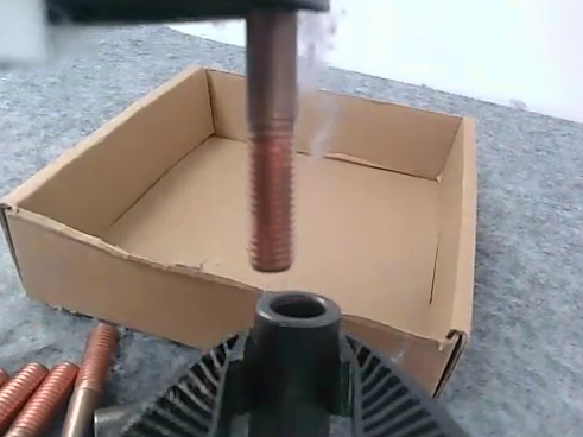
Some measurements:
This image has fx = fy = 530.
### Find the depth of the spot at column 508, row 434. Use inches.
About 6.8 inches.

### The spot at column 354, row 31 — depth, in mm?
412 millimetres from the camera.

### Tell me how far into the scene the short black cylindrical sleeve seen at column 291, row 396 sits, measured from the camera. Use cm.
Around 11.2 centimetres.

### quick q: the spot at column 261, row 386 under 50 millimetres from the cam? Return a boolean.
false

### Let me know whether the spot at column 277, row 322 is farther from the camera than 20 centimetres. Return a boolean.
false

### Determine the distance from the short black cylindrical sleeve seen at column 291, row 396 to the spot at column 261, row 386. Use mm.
roughly 7 millimetres

